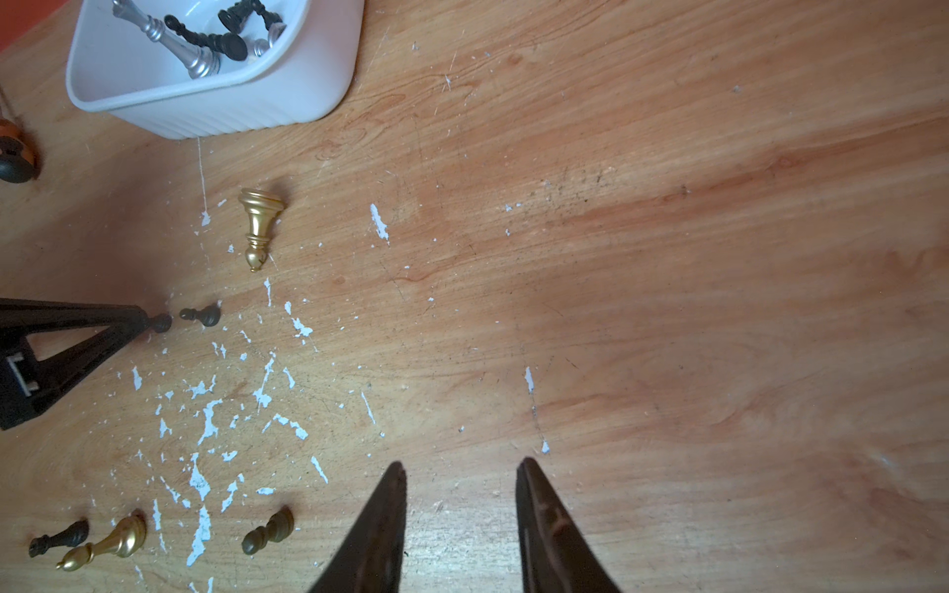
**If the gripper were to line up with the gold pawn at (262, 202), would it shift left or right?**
left

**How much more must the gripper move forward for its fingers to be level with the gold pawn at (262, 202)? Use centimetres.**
17.9

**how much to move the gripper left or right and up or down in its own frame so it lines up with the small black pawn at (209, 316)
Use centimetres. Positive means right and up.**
(-20.2, -4.7)

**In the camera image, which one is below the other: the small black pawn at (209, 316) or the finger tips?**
the finger tips

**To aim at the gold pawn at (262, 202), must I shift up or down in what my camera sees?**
up

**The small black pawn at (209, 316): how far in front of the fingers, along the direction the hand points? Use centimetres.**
16.1

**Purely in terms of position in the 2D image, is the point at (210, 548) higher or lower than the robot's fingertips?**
lower

